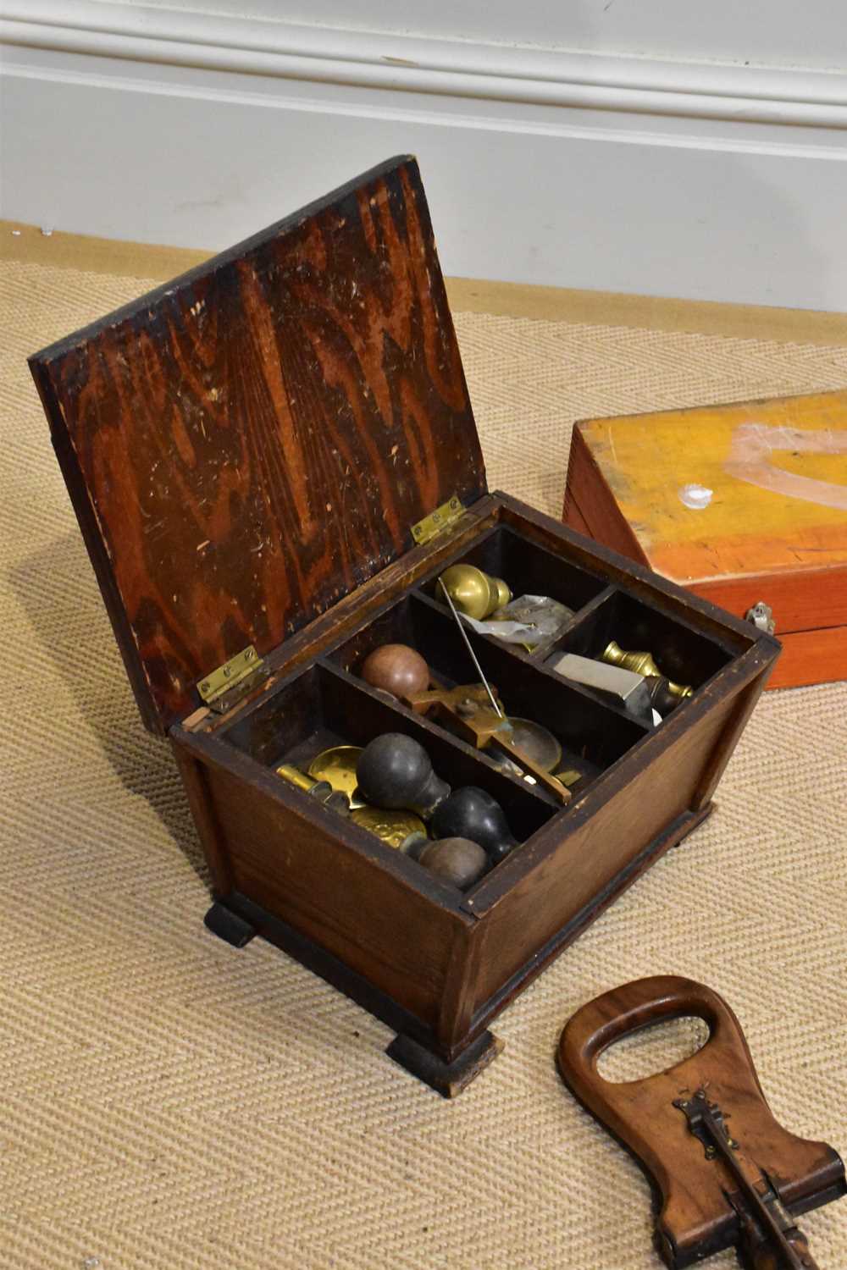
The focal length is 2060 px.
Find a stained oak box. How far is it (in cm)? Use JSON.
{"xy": [329, 565], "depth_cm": 129.2}
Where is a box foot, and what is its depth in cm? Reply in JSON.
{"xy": [442, 1069], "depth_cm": 123.7}
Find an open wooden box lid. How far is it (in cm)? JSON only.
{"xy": [264, 432], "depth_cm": 122.6}
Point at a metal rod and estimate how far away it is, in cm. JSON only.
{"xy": [470, 650], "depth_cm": 130.4}
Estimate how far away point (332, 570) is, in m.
1.29
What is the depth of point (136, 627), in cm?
118.1
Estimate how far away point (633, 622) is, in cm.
132.6
